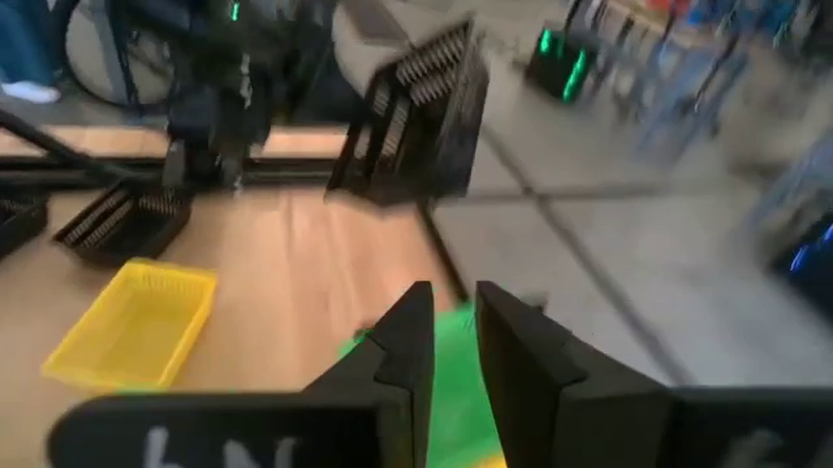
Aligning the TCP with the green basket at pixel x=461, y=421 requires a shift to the right.
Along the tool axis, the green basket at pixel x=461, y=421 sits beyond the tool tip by 18.8cm.
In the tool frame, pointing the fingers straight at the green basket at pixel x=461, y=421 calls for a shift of 3.0cm right and 22.5cm down.
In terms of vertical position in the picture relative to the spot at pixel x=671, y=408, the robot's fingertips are further up.
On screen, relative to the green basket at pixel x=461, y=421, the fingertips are higher.
